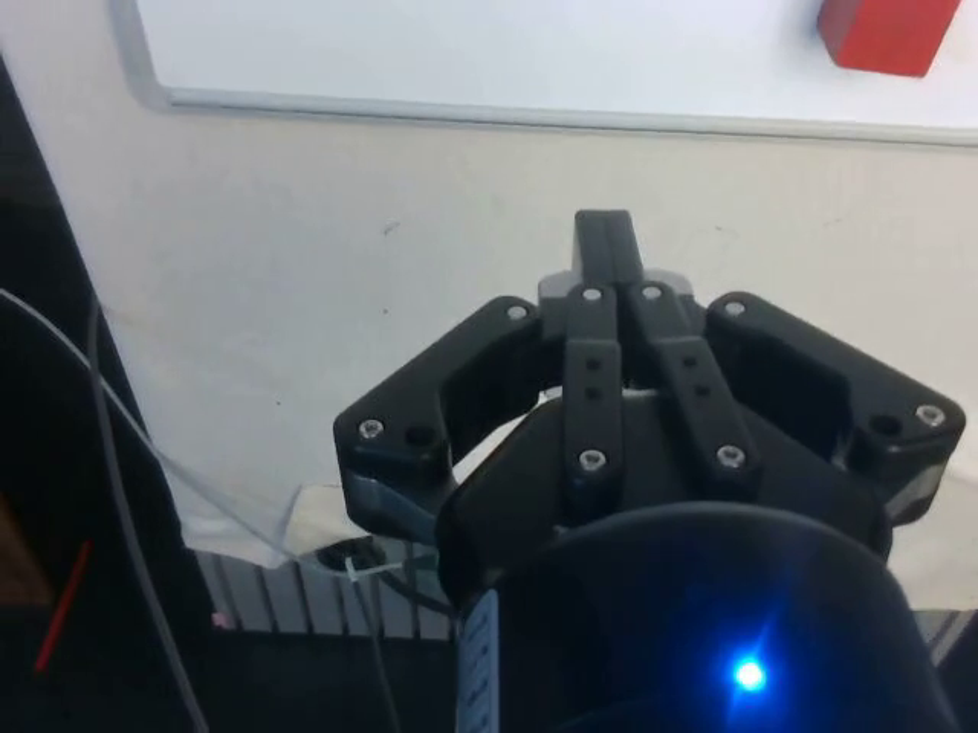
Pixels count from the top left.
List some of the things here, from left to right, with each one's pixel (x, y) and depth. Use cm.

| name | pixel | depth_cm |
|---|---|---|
| red stick | [55, 629] | 106.2 |
| white board | [738, 66] | 53.5 |

